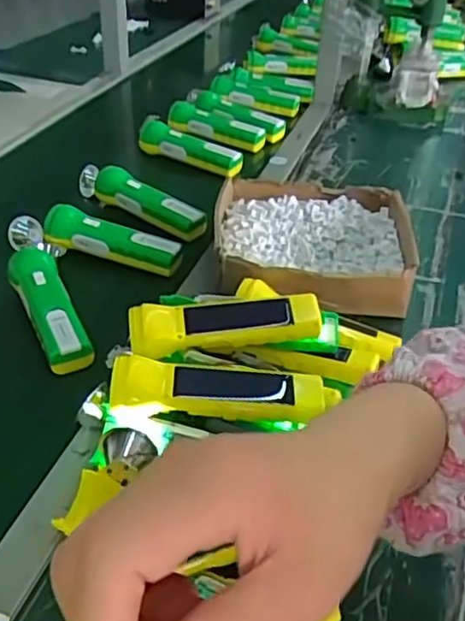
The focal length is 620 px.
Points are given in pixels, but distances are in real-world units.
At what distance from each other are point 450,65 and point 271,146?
0.62m

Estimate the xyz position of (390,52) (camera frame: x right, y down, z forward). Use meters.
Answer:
(0.362, -0.591, 1.445)

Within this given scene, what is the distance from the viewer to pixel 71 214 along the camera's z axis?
74.0cm

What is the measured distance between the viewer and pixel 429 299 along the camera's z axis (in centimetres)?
70.6

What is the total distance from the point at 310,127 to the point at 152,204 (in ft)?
1.82

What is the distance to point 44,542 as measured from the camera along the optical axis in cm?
43.6

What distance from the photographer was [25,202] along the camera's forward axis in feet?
3.02

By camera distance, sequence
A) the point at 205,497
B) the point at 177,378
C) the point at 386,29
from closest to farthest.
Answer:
the point at 205,497 → the point at 177,378 → the point at 386,29

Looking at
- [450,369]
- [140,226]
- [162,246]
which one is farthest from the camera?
[140,226]

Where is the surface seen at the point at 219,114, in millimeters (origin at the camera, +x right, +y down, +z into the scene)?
(-23, -330, 1050)

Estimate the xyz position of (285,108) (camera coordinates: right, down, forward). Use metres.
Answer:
(0.098, -0.376, 1.165)

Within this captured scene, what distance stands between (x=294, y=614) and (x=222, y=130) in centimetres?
93.4

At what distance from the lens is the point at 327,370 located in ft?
1.77

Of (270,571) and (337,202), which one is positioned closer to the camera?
(270,571)

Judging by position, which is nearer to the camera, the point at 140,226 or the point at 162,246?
the point at 162,246

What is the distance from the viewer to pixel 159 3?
1.78m

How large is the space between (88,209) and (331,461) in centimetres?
71.4

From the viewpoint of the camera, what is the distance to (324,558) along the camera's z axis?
0.20 m

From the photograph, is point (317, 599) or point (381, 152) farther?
point (381, 152)

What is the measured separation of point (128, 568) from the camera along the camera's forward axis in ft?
0.54

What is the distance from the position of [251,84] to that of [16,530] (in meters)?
0.98

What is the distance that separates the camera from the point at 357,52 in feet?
3.83

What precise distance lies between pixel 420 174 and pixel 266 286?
47.5 cm
